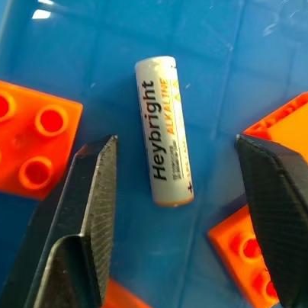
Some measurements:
The width of the battery at pixel 164,132 is 14mm.
Based on the photo, the length of the battery at pixel 164,132 is estimated at 50mm.
